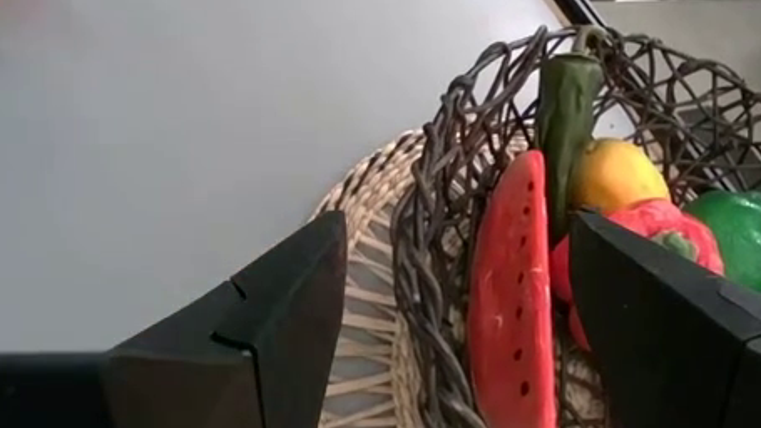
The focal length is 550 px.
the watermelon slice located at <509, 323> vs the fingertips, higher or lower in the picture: lower
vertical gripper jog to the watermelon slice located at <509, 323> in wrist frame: 10.2 centimeters down
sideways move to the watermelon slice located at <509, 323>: 2.9 centimeters to the right
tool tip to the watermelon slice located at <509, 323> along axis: 10.1 centimeters
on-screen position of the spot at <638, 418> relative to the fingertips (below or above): below
